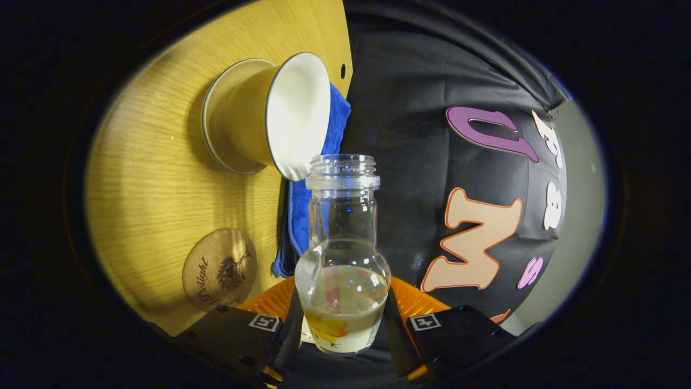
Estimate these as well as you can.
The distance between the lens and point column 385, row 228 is 49.3 cm.
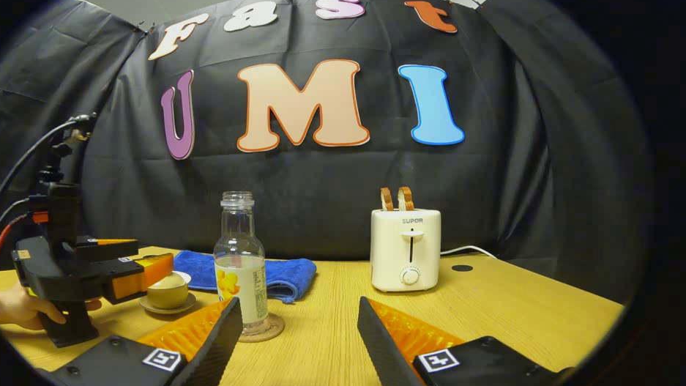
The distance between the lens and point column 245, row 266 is 24.0 cm.
